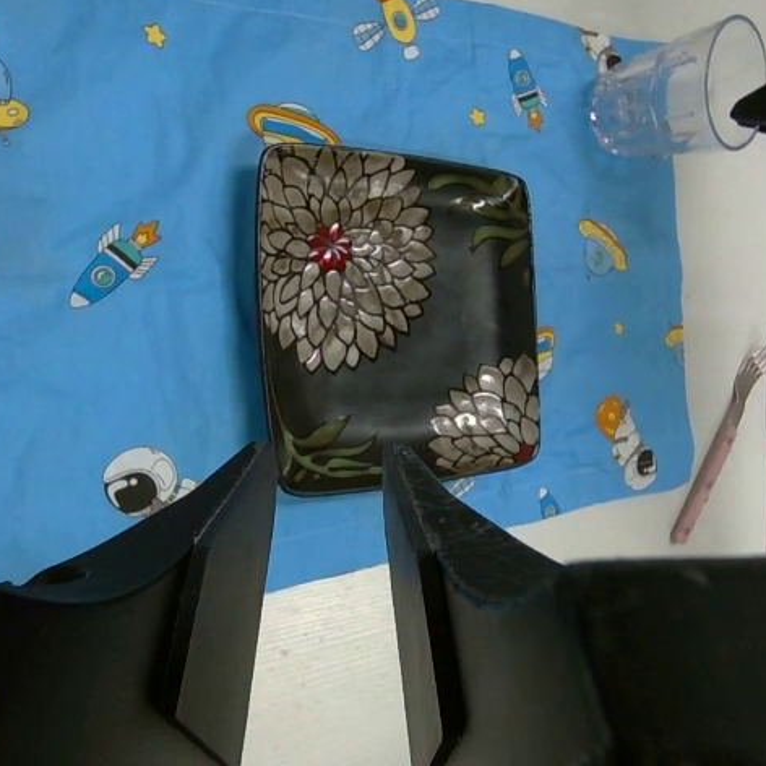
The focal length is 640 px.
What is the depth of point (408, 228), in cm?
38.9
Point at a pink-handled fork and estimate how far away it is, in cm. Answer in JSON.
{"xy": [761, 359], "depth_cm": 58.3}
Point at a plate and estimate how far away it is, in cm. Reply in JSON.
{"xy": [398, 310], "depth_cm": 38.7}
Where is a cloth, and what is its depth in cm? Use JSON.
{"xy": [55, 255], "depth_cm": 30.7}
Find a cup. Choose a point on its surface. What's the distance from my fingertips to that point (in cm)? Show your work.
Where the fingertips would meet: pixel (325, 454), depth ~ 14.9 cm
Cup: pixel (661, 104), depth ~ 42.5 cm
Ahead = object depth - fingertip depth = 42.5 - 14.9 = 27.6 cm
Right of the fingertips ~ 21.6 cm
Down from the fingertips ~ -20.6 cm
Total distance = sqrt(ahead**2 + right**2 + down**2) = sqrt(27.6**2 + 21.6**2 + (-20.6)**2) = 40.7 cm
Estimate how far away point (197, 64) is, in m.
0.339
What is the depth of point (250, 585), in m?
0.120
